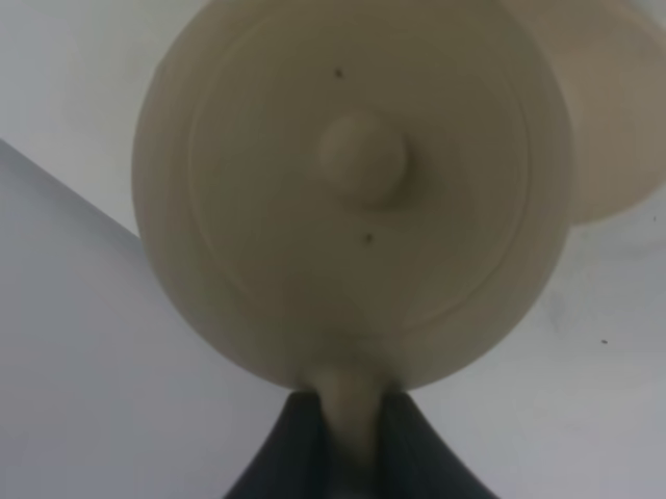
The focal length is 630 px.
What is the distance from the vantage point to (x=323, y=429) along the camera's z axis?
104 millimetres

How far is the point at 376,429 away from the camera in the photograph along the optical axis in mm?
104

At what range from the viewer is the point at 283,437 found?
0.10m

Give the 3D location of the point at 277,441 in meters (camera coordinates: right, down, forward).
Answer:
(-0.009, 0.029, 0.098)

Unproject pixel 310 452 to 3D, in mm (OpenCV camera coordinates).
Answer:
(-4, 29, 94)

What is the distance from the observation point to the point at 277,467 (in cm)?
9.0

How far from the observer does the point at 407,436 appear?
99mm

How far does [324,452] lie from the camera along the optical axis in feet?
0.34

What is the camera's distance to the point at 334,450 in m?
0.10

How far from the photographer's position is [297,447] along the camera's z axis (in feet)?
0.31

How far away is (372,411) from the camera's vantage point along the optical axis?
0.332 feet
